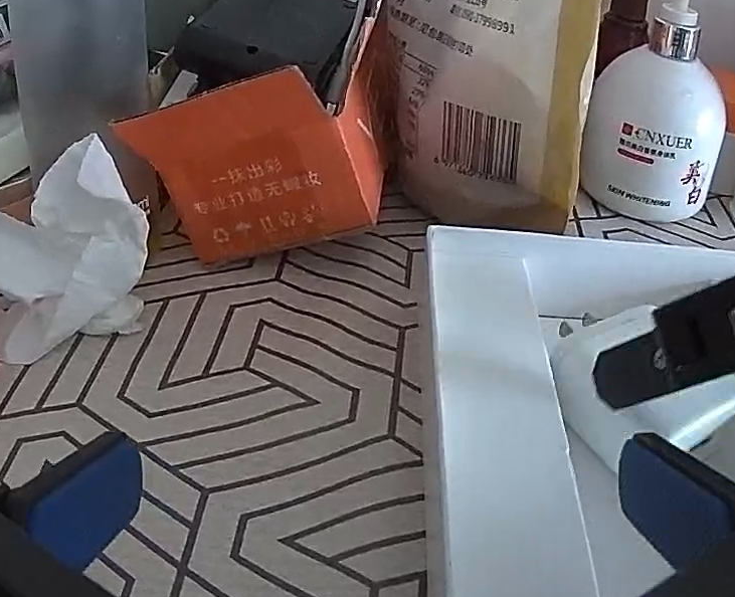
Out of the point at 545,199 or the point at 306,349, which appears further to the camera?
the point at 545,199

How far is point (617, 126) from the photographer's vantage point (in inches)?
14.41

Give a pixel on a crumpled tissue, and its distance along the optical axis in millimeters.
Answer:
[62, 247], 265 millimeters

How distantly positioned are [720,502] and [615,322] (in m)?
0.171

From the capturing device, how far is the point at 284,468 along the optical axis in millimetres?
243

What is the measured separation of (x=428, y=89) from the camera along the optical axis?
0.325m

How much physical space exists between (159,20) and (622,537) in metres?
0.332

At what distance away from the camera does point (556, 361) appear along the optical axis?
251 millimetres

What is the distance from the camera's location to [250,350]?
0.945 ft

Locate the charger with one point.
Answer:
(590, 348)

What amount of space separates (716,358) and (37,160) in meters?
0.263

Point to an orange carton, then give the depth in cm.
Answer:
(263, 177), 30.1 cm

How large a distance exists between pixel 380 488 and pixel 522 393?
54 mm

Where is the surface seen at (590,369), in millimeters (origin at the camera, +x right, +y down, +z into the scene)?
(74, 24, 241)

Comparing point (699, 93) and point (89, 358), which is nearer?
point (89, 358)

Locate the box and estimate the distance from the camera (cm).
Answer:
[485, 408], 22.3 cm

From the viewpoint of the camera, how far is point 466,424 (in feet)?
0.707

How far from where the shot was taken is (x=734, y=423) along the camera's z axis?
23.7cm

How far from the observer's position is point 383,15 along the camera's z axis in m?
0.358

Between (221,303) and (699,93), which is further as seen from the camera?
(699,93)

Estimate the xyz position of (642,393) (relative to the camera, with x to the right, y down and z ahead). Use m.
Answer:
(0.071, 0.025, 0.185)
